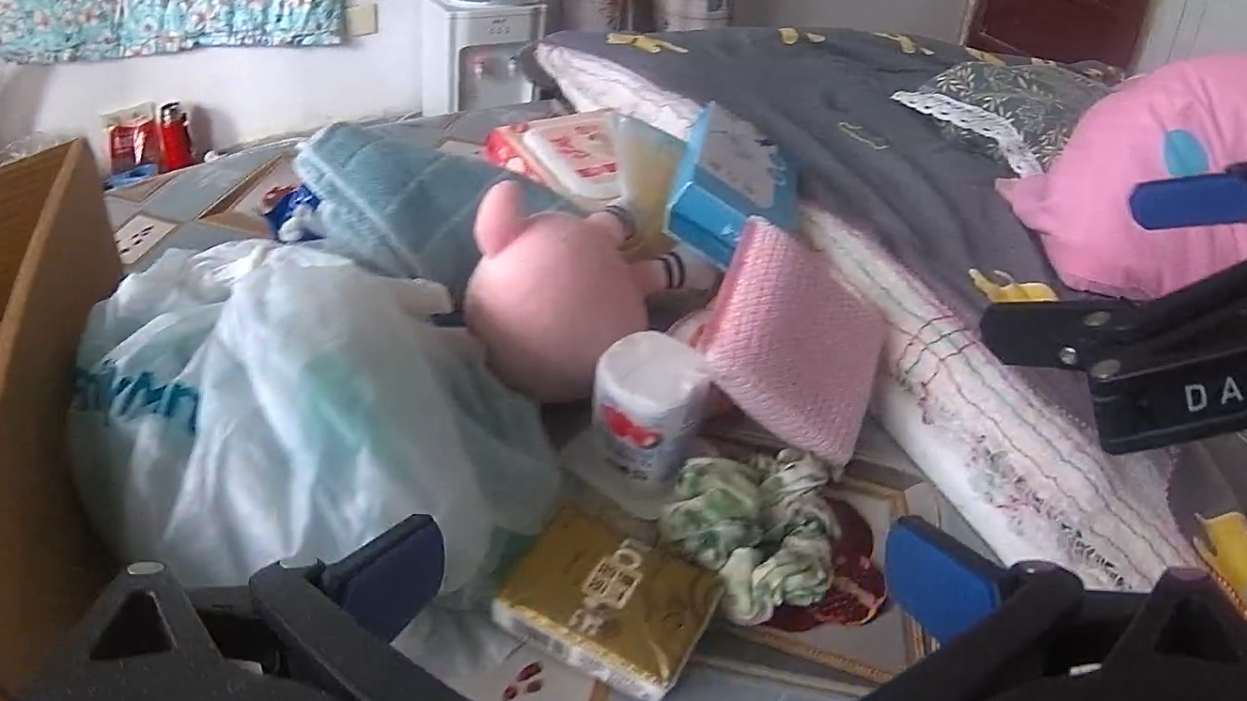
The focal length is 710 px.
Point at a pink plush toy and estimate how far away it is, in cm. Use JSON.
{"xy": [546, 301], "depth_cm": 29.6}
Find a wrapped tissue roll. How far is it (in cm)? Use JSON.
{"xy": [649, 404], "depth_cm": 28.5}
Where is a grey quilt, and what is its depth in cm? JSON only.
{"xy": [847, 113], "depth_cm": 65.8}
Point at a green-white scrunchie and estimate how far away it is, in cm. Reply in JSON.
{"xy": [753, 526], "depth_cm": 28.0}
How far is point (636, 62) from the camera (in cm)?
58.6
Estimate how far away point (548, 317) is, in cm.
29.8
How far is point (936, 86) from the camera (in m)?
0.693
